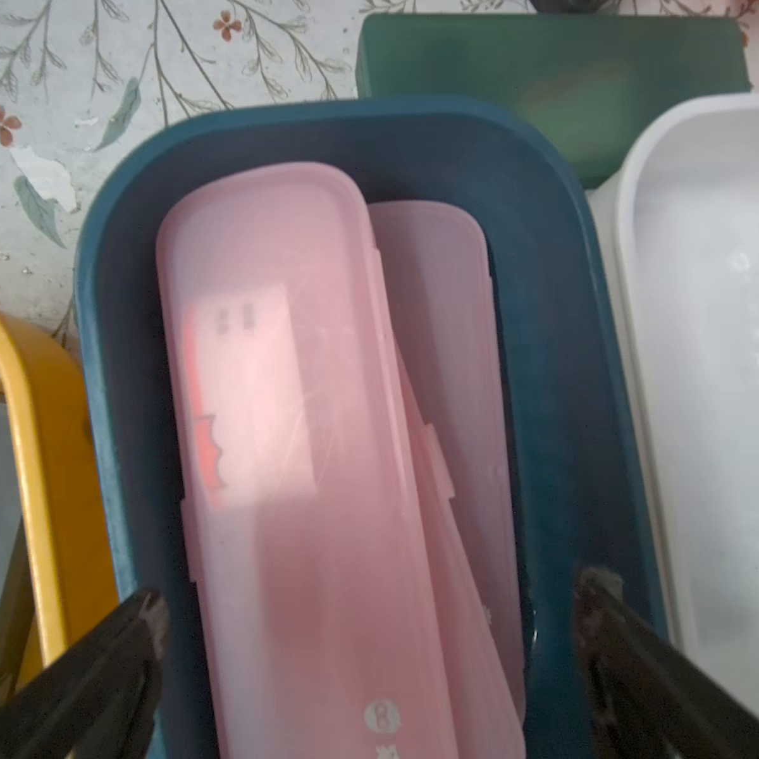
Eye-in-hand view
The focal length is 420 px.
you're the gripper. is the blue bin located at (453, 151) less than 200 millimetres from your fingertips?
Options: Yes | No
Yes
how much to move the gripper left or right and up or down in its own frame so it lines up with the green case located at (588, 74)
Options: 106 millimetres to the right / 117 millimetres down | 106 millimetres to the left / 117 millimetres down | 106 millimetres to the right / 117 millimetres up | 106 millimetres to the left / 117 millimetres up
106 millimetres to the right / 117 millimetres up
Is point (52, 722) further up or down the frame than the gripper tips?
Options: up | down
down
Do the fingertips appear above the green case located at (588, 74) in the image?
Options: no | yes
no
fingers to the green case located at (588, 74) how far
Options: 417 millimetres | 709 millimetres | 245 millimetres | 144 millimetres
245 millimetres
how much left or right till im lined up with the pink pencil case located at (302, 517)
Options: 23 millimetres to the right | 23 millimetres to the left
23 millimetres to the left
